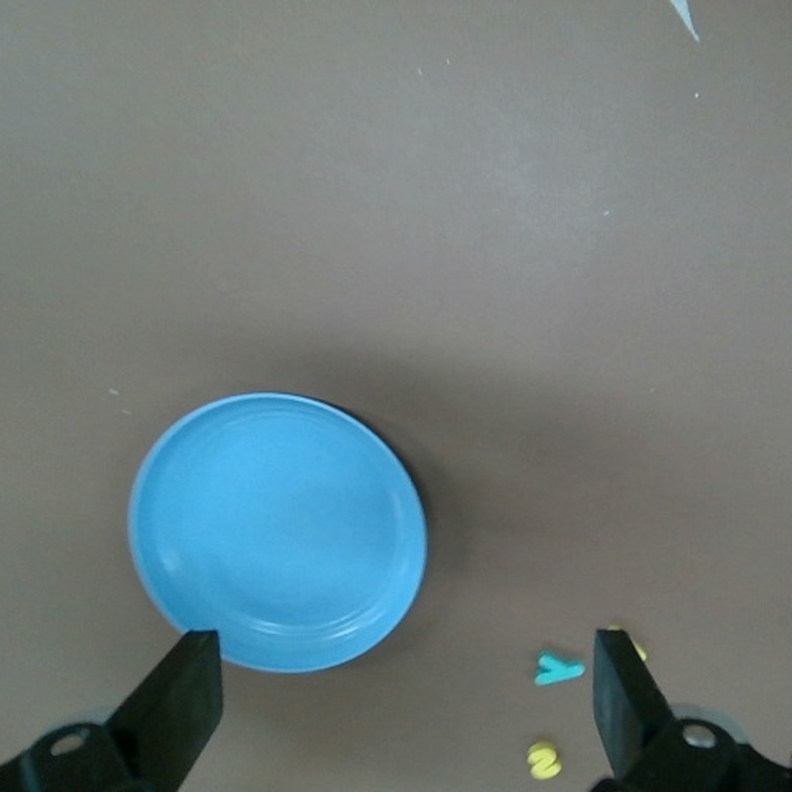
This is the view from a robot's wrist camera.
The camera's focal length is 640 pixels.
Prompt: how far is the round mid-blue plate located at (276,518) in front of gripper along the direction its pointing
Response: 10.7 inches

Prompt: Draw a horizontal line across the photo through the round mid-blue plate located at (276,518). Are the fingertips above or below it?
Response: Below

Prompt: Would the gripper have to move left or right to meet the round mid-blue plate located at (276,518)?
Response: Left

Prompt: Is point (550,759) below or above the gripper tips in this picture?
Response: Below

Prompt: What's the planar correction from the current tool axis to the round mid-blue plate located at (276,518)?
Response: 4.3 inches left; 1.6 inches down

